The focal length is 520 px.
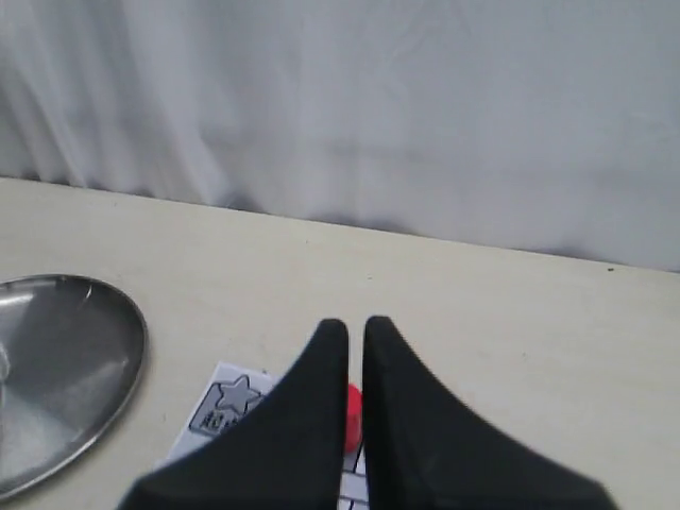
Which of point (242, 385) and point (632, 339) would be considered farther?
point (632, 339)

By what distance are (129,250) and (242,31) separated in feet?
0.958

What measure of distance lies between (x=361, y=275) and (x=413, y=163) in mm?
144

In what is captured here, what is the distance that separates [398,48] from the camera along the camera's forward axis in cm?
53.3

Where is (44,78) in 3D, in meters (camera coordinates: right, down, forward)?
(-0.359, -0.191, 0.645)

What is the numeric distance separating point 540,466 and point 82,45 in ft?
2.207

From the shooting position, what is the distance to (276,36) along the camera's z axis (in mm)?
552

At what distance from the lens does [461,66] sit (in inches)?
20.84

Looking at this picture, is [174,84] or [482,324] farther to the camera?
[174,84]

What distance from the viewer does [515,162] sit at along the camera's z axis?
1.896ft

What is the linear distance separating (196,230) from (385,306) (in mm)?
269

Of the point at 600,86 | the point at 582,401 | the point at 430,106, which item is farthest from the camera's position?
the point at 430,106

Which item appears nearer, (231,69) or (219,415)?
(219,415)

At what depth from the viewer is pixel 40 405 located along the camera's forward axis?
1.543 feet

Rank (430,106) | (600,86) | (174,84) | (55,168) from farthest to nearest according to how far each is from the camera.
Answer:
1. (55,168)
2. (174,84)
3. (430,106)
4. (600,86)

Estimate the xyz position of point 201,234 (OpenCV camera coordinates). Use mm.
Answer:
(-174, 0, 665)

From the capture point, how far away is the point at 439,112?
1.849ft

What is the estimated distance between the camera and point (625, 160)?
549 mm

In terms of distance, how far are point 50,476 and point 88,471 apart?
1.14 inches

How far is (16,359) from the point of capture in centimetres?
51.0

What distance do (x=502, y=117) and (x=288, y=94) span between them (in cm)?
23.4

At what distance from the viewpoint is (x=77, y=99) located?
653 mm

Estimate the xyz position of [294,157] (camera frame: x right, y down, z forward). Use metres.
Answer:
(-0.054, -0.094, 0.641)
